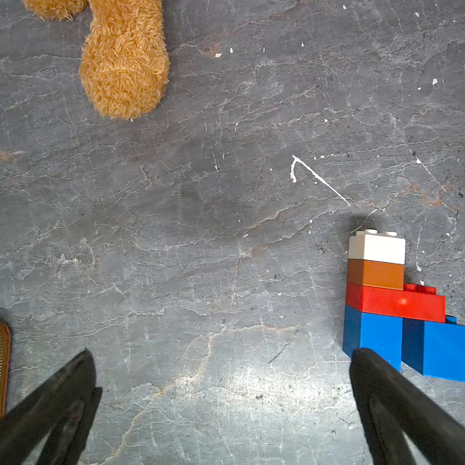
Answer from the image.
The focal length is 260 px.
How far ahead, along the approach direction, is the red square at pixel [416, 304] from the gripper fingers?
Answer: Still 9 cm.
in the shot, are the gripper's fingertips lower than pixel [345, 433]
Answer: No.
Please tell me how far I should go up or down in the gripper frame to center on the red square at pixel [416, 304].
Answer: The up/down move of the end effector in its own frame that lines it up with the red square at pixel [416, 304] is 6 cm down.
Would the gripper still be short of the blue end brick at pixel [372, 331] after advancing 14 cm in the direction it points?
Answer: No.
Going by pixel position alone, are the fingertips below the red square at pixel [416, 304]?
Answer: Yes.
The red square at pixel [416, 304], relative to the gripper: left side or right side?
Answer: Going by the photo, right.
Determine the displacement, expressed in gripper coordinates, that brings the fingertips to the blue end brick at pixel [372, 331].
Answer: Move the gripper 11 cm right, 7 cm down and 8 cm forward.
